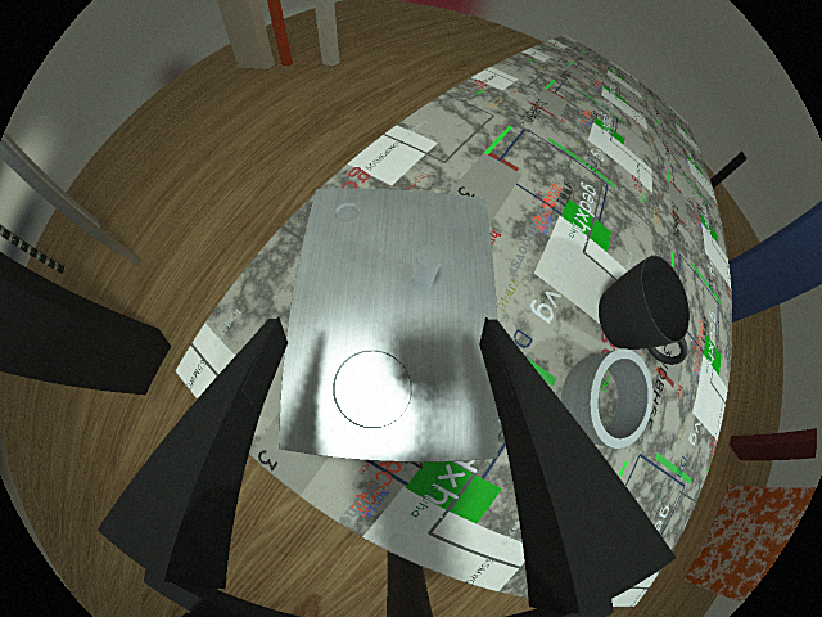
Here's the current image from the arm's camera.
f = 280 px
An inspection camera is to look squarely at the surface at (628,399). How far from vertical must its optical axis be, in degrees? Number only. 90
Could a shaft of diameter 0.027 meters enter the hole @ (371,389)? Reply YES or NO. YES.
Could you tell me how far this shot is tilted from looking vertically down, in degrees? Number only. 17
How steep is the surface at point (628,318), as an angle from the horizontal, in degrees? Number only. 86
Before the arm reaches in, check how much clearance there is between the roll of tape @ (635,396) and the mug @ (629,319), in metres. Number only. 0.015
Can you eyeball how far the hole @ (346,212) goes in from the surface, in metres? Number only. 0.004
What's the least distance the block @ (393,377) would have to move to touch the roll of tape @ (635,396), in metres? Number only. 0.096
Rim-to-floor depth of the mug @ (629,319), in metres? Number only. 0.077
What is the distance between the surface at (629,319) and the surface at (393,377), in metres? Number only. 0.230
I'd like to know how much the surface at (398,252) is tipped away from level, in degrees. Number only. 0
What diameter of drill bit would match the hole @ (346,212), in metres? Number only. 0.019
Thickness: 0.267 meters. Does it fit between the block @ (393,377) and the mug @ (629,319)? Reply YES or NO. NO.
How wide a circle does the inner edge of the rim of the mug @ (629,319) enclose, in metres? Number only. 0.090
